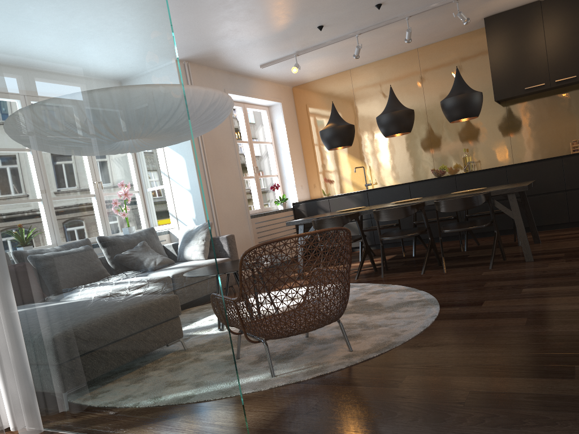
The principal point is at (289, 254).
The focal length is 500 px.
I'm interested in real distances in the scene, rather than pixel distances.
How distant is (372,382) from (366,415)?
34 cm

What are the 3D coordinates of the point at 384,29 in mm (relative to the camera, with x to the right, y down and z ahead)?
(1177, -2780, 6177)

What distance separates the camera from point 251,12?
4.92 m

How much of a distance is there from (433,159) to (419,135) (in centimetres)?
42

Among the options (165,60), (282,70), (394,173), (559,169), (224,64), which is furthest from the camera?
(394,173)

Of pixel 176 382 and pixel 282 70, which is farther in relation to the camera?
pixel 282 70

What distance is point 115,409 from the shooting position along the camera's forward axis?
213cm

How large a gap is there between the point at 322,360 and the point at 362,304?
50.4 inches

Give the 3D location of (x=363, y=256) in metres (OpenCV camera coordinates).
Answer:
(0.78, 0.02, 5.23)

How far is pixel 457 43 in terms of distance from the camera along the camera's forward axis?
7.01m

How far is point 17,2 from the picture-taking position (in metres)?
1.99

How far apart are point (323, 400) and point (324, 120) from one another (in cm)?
666

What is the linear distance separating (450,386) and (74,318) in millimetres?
1632

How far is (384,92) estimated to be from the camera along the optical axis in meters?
7.63

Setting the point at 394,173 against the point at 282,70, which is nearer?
the point at 282,70

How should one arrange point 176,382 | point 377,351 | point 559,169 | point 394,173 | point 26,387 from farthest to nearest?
point 394,173
point 559,169
point 377,351
point 26,387
point 176,382

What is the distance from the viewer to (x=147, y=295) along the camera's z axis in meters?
1.91

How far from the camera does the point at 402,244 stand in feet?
20.3

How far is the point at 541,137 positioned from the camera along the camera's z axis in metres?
6.70

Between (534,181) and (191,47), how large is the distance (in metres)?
3.98

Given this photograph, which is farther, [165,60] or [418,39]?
[418,39]

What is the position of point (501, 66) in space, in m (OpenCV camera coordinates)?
(2.70, -2.40, 6.37)

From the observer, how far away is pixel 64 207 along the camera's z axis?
2065 millimetres
